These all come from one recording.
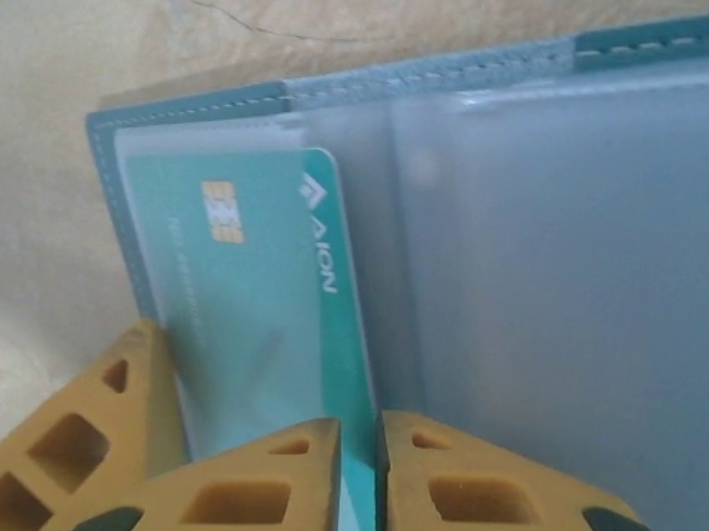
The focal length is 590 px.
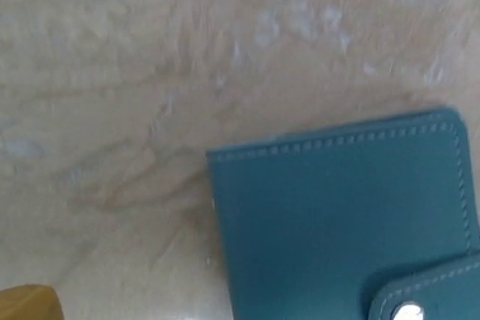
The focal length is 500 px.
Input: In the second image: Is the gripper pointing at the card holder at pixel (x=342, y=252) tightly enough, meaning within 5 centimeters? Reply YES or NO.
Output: YES.
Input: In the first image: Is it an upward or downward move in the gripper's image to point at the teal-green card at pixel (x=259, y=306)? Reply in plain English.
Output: In the wrist camera frame, the gripper points at the teal-green card at pixel (x=259, y=306) by going up.
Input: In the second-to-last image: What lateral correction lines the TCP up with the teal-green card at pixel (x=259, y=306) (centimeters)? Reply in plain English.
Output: Measured left/right from the fingertips, the teal-green card at pixel (x=259, y=306) sits 1.8 centimeters left.
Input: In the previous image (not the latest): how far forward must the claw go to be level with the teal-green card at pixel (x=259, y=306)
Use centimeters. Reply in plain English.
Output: The forward distance from the fingertips along the approach axis to the teal-green card at pixel (x=259, y=306) is 1.7 centimeters.
